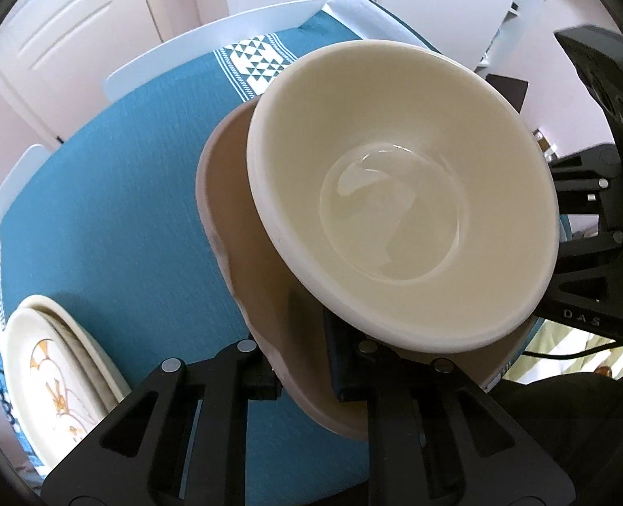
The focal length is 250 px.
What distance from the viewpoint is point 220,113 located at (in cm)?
16.4

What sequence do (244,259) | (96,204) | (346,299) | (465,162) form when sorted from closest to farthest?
(346,299) < (244,259) < (465,162) < (96,204)

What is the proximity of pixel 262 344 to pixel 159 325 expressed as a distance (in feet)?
0.30

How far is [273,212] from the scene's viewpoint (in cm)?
6.0

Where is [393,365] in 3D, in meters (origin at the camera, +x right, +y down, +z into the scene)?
(0.026, 0.036, 0.071)

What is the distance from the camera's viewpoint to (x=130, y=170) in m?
0.15

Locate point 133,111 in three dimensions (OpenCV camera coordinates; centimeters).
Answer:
(-17.3, -13.5, 16.3)

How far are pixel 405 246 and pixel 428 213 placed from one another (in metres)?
0.03

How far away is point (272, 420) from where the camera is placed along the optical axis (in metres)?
0.12

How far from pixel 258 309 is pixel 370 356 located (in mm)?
41

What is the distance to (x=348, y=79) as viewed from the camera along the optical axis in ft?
0.28

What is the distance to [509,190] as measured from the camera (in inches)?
3.67

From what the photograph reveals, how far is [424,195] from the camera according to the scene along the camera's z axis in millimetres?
129

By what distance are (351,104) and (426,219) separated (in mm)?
74

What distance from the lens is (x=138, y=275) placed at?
0.430 feet

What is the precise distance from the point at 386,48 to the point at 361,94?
2.6 centimetres

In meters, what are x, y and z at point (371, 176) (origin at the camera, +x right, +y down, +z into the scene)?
(0.033, -0.042, 0.130)

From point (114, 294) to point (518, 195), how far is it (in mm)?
244

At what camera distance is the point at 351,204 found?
0.418ft

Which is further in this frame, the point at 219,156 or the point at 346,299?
the point at 219,156

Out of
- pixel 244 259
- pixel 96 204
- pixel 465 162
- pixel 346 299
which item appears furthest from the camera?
pixel 96 204

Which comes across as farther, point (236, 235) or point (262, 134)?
point (236, 235)

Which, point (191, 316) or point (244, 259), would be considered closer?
point (244, 259)
